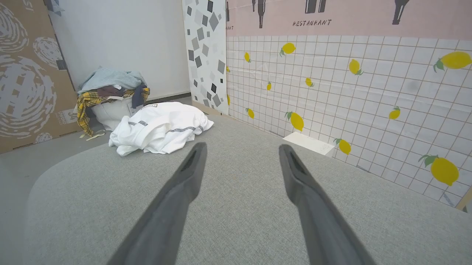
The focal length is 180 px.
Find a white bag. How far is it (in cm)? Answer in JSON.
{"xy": [110, 111], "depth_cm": 127.7}
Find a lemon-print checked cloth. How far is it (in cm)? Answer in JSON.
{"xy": [89, 99], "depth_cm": 116.9}
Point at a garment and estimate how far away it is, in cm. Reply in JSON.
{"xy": [166, 123], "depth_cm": 41.5}
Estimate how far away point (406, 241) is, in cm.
21.4
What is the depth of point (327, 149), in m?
0.84
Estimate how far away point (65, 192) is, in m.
0.32
